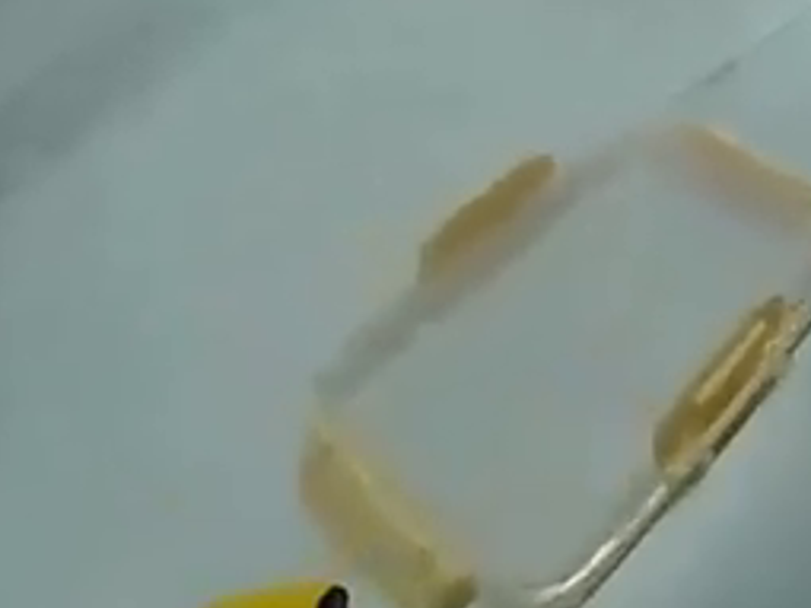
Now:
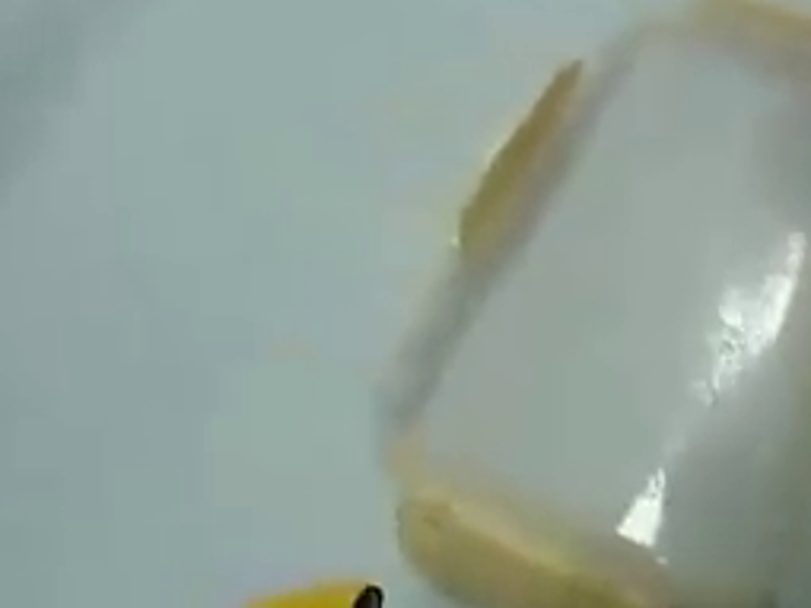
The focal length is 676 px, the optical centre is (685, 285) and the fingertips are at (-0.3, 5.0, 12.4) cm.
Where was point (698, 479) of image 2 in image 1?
[550, 496]
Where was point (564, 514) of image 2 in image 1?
[432, 494]
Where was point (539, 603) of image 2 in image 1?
[387, 553]
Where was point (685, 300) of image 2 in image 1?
[586, 364]
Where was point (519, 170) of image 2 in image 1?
[479, 234]
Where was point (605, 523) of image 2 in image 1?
[460, 512]
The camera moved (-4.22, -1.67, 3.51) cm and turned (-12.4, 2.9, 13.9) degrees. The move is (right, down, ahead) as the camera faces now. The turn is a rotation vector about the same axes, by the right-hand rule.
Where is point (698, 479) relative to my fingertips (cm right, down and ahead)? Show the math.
Same point in image 1: (550, 496)
Lens distortion: small
Corrected for the turn = (550, 496) rotated by (12.4, -2.9, -13.9) degrees = (557, 375)
Parallax in x = 557 - 698 = -141 px
Pixels from centre = 557 - 685 = -128 px
Depth = (focal length * move right - pixels from centre * move ahead) / parallax = (676 * (-4.22) - (-128) * 3.51) / (-141) = (-2852.72 - (-449.28)) / (-141) = -2403.44 / (-141) = 17.0 cm
Right of the camera = (x - centre x) * depth / focal length = (698 - 685) * 17.0 / 676 = 0.3 cm
Down from the camera = (y - centre y) * depth / focal length = (479 - 285) * 17.0 / 676 = 4.9 cm
Offset = (right, down, depth) - fingertips = (0.3, 4.9, 17.0) - (-0.3, 5.0, 12.4) = (0.6, -0.1, 4.6) cm
Between the fingers? no
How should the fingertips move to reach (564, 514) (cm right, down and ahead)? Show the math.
Same point in image 1: (432, 494)
Lens distortion: too large to triangulate
Depth ≈ 15.6 cm
Right of the camera ≈ -2.9 cm
Down from the camera ≈ 5.5 cm
Offset = (right, down, depth) - fingertips = (-2.9, 5.5, 15.6) - (-0.3, 5.0, 12.4) = (-2.6, 0.5, 3.2) cm
Between the fingers? no
